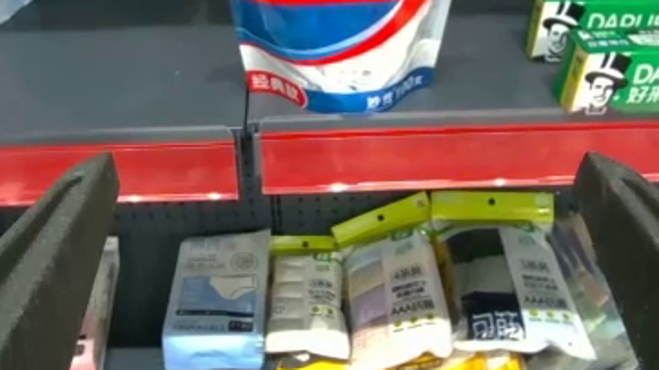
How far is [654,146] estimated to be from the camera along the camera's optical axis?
0.40 metres

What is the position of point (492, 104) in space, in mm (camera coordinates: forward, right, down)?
(390, 105, -52)

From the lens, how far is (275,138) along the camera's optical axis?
0.37 metres

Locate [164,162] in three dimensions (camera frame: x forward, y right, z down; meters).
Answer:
(0.376, -0.106, -0.014)

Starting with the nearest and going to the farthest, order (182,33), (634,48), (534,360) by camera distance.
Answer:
(634,48)
(182,33)
(534,360)

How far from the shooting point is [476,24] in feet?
1.60

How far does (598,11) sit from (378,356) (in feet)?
1.46

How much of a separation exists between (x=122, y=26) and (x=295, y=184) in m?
0.23

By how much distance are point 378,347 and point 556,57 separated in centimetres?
40.3

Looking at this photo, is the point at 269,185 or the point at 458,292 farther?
the point at 458,292

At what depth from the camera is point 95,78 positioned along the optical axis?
1.425ft

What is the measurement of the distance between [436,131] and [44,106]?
0.27 m

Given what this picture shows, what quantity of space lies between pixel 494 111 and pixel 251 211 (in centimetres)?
51.8

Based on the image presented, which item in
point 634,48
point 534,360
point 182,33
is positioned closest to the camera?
point 634,48

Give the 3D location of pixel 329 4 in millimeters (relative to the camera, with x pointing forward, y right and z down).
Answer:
(337, 0, -102)

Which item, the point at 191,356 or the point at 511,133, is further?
the point at 191,356

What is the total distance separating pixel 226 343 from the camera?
2.349 ft

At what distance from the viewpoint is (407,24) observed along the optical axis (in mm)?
353

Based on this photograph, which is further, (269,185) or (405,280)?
(405,280)

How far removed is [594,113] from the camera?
1.278 feet

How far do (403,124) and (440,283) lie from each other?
1.341ft

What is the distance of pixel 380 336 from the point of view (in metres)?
0.71

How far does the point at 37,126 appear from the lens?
393 millimetres
